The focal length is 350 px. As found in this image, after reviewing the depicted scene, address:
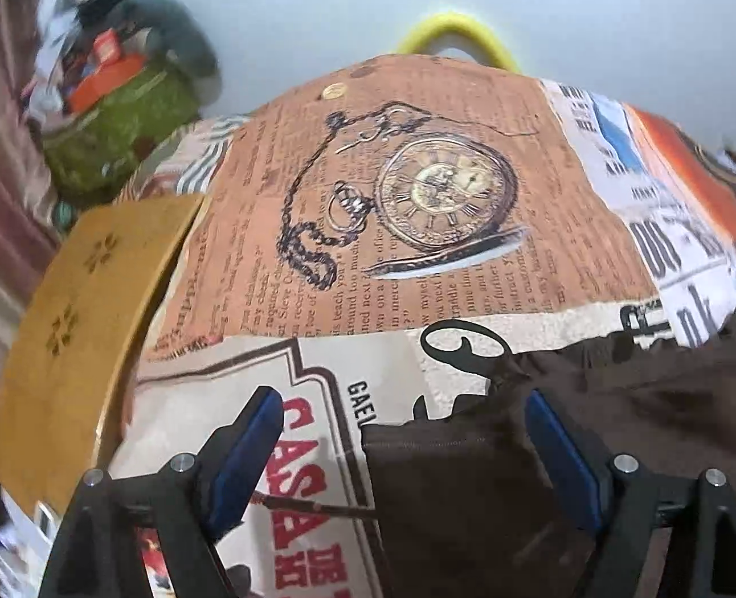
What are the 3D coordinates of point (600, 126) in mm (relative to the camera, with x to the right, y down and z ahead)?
(286, -221, 327)

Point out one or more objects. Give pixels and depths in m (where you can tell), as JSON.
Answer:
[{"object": "pocket-watch dial", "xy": [446, 185], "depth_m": 0.296}, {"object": "printed bedspread", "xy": [460, 273], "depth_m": 0.254}, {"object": "brown garment", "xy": [659, 444]}]

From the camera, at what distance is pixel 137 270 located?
380mm

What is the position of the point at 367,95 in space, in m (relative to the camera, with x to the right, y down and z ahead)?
(-0.006, -0.242, 0.367)

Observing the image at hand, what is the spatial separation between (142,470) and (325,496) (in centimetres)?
13.6

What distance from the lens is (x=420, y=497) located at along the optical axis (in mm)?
146

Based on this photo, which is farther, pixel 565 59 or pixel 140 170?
pixel 565 59

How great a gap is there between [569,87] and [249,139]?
0.436 metres

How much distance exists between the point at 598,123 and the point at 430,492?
44.9 cm

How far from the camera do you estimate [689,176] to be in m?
0.277

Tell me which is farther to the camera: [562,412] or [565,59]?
[565,59]

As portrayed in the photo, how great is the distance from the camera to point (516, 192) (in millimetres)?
273

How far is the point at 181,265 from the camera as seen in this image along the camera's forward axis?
0.328 meters

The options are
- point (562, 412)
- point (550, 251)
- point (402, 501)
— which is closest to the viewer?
point (562, 412)

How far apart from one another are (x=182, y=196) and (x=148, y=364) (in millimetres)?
307

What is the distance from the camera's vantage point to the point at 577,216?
25.4cm

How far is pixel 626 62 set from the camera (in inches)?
29.99

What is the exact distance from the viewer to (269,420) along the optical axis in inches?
4.00
